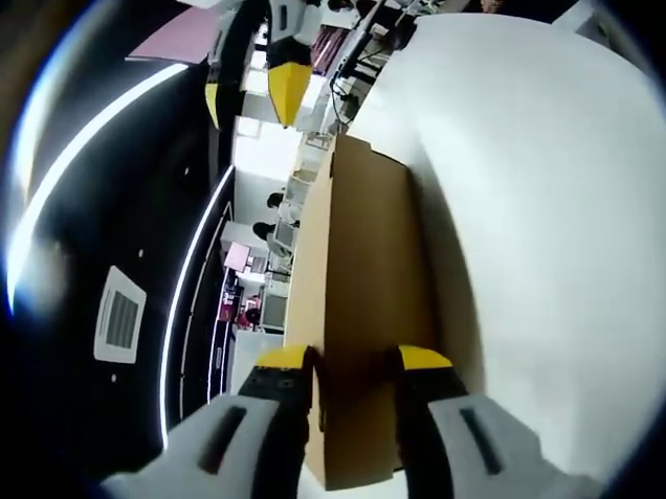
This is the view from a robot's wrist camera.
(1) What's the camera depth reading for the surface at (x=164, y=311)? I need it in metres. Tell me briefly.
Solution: 3.09 m from the camera.
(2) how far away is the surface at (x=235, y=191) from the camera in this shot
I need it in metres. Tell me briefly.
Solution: About 6.22 m.
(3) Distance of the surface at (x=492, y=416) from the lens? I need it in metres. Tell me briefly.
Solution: Approximately 0.04 m.
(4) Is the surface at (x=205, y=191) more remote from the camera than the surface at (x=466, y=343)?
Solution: yes
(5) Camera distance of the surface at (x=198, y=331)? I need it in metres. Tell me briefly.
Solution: Roughly 4.72 m from the viewpoint.
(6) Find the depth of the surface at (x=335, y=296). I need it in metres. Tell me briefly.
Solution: It's roughly 0.13 m from the lens.
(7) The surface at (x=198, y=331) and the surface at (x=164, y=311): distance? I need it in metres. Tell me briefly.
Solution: Just about 1.95 m.
